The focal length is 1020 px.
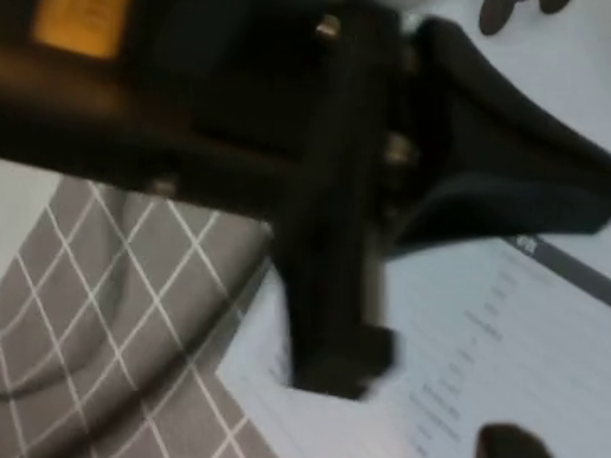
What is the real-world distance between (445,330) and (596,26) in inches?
4.53

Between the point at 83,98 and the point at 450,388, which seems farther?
the point at 450,388

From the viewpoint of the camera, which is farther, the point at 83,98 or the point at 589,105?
the point at 589,105

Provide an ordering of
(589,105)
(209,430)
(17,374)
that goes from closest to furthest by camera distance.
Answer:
(589,105) < (209,430) < (17,374)

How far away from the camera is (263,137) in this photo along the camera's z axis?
0.216 meters

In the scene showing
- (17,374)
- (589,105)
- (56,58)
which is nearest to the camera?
(56,58)

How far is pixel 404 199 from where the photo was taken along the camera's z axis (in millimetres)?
232

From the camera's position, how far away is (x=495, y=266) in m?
0.349

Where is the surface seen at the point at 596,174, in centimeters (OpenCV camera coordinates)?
(6.9, -1.3, 24.4)

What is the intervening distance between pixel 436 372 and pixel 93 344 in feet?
0.860

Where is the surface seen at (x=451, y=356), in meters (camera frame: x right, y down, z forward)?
(0.051, 0.045, 0.358)

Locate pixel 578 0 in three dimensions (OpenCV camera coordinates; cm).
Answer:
(9.0, -7.6, 34.0)

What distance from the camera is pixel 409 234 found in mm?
246

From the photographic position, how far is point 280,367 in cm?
44.9

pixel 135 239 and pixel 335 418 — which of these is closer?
pixel 335 418

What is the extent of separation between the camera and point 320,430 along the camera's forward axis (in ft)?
1.365

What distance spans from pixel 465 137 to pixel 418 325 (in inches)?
6.16

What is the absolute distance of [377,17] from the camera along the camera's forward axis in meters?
0.209

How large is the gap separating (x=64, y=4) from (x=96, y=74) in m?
0.015

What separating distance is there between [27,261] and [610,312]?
419 millimetres

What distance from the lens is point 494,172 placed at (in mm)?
228

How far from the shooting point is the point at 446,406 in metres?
0.357

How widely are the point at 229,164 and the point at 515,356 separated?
15.6 cm
